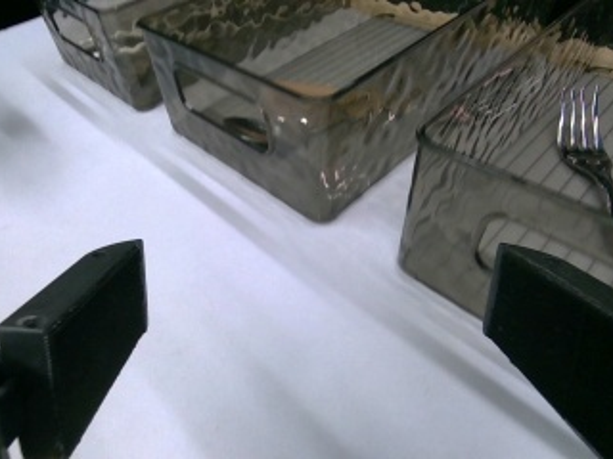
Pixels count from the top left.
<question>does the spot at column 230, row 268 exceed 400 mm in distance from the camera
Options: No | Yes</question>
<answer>No</answer>
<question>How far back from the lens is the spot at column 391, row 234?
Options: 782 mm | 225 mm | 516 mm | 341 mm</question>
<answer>225 mm</answer>
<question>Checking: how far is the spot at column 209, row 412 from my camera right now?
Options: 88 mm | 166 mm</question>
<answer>166 mm</answer>
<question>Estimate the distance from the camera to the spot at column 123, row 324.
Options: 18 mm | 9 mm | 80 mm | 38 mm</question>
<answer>80 mm</answer>
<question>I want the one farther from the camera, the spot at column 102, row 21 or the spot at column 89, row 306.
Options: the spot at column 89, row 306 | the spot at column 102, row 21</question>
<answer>the spot at column 102, row 21</answer>
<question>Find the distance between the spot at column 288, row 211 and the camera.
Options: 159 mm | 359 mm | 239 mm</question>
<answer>239 mm</answer>
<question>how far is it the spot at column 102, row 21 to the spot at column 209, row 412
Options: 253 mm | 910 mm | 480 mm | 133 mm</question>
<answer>253 mm</answer>
